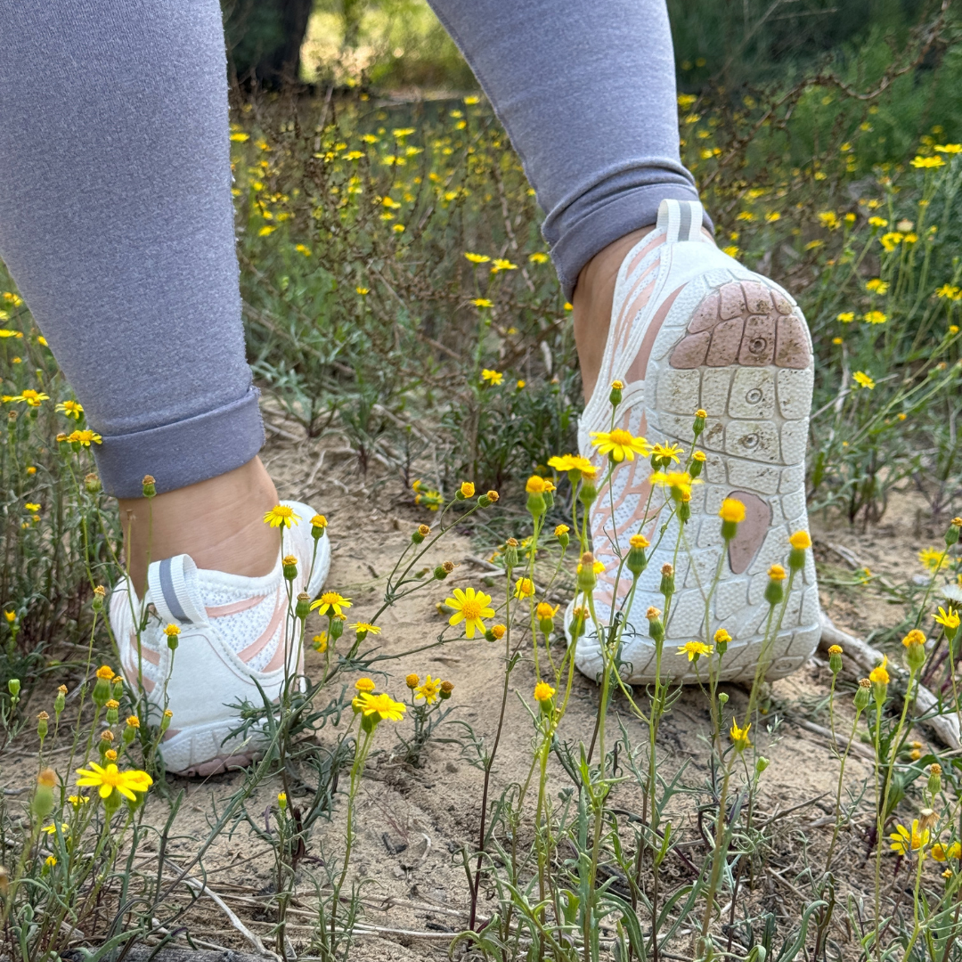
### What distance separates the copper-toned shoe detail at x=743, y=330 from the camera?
Approximately 80.5 cm.

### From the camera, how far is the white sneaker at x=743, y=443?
I'd say 82.5 cm.

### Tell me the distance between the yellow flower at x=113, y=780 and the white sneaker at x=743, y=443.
Around 37.9 cm.

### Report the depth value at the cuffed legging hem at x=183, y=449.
Estimated at 78.6 cm.

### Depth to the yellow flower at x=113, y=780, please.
60.0 cm.

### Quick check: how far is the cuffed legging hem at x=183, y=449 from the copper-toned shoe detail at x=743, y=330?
Estimated: 28.8 cm.

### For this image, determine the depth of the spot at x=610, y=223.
Maybe 89.3 cm.

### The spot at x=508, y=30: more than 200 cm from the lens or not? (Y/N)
N

